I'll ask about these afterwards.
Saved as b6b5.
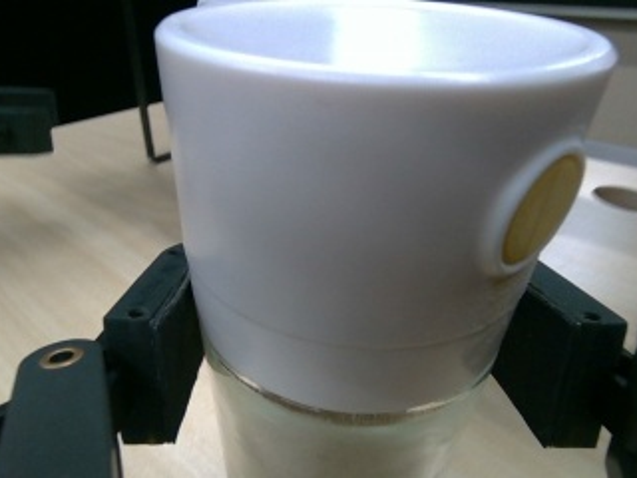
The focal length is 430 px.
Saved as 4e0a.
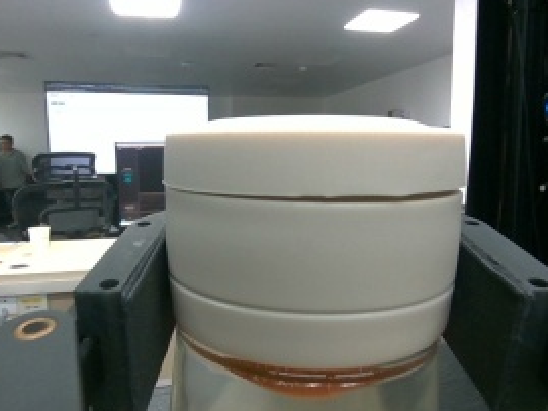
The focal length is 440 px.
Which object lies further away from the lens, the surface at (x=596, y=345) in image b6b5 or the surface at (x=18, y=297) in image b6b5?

the surface at (x=18, y=297) in image b6b5

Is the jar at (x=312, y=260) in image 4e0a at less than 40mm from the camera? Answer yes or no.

no

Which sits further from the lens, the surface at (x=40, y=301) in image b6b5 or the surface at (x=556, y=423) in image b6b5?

the surface at (x=40, y=301) in image b6b5

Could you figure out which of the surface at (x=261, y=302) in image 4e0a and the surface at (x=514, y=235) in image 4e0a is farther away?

the surface at (x=514, y=235) in image 4e0a

